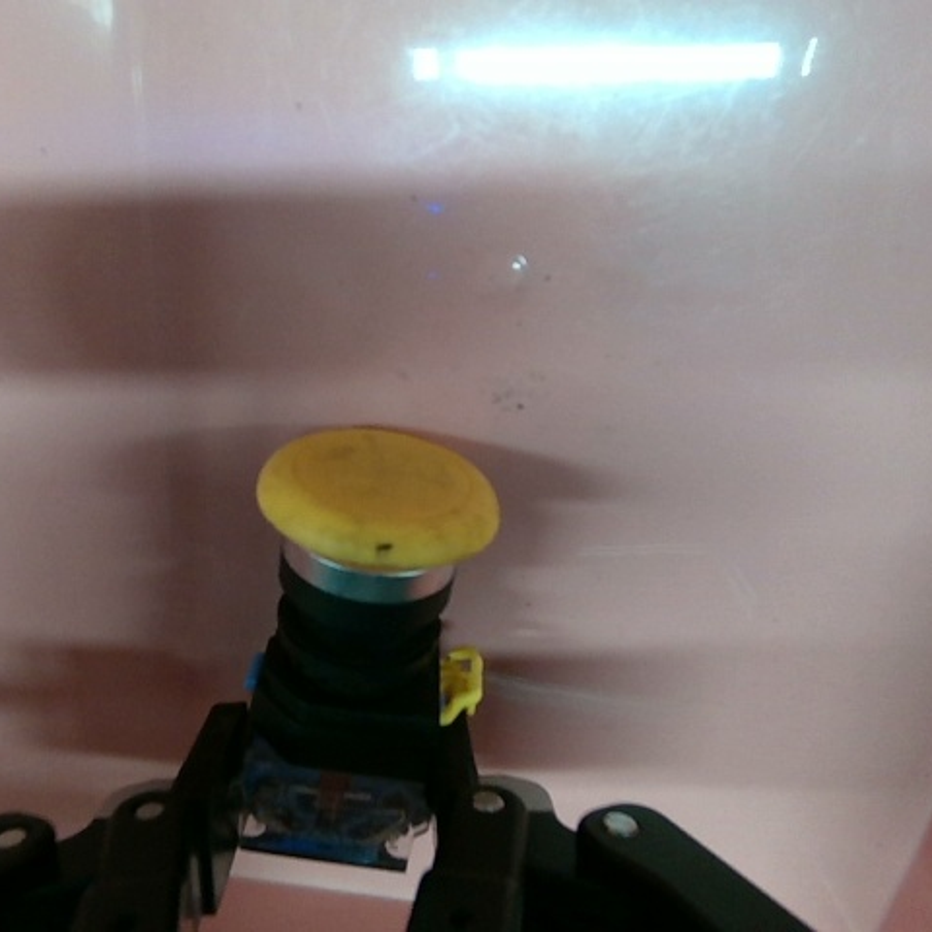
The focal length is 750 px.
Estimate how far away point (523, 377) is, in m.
0.13
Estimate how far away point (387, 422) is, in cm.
13.8
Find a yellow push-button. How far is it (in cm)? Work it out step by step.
Pixel: (375, 499)
Edge pixels: (259, 499), (496, 499)
Apparent span = 496 − 259 = 237 px
Real span ≈ 4.0 cm
Distance = focal length × real span ÷ apparent span = 750 × 4.0 ÷ 237 = 12.7 cm
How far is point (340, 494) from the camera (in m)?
0.12
